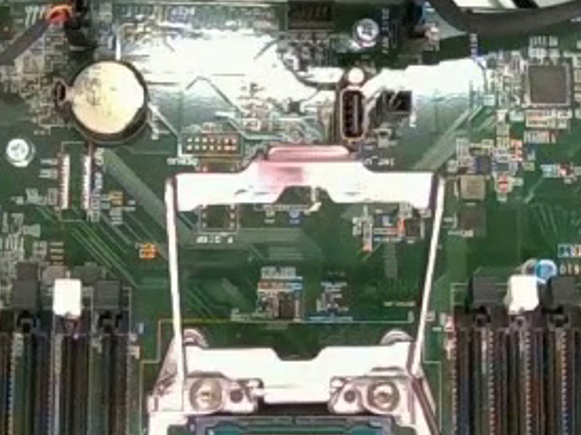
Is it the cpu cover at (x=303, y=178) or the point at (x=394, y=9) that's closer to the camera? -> The cpu cover at (x=303, y=178)
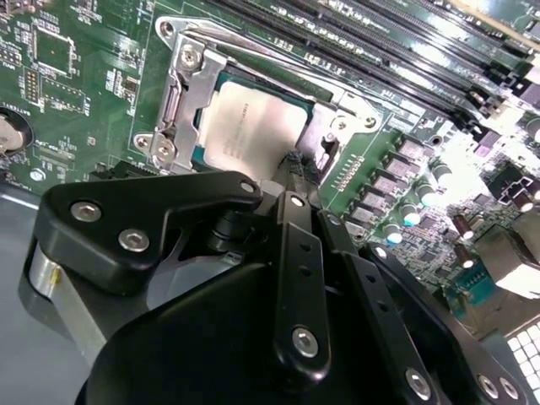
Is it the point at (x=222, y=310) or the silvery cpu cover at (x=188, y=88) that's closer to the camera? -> The point at (x=222, y=310)
